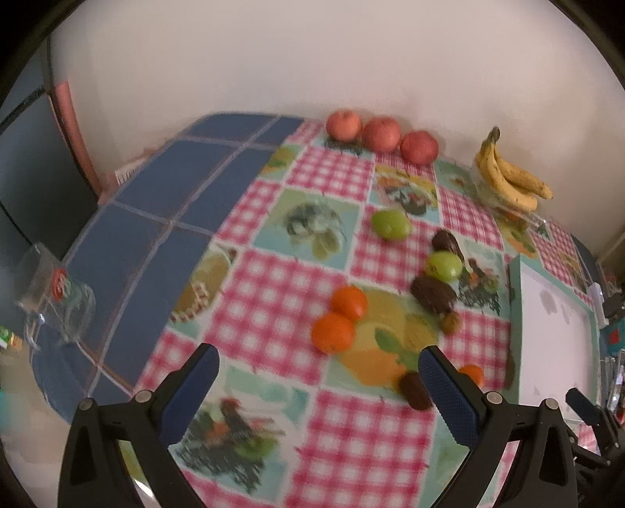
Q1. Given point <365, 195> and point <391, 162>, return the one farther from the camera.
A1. point <391, 162>

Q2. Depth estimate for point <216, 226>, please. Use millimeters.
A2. 290 mm

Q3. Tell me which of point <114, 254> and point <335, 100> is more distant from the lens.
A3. point <335, 100>

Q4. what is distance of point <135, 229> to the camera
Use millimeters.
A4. 280 mm

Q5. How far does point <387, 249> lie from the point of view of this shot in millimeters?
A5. 293 mm

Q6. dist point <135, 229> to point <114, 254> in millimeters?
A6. 51 mm

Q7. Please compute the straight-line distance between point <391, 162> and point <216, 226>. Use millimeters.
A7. 333 mm

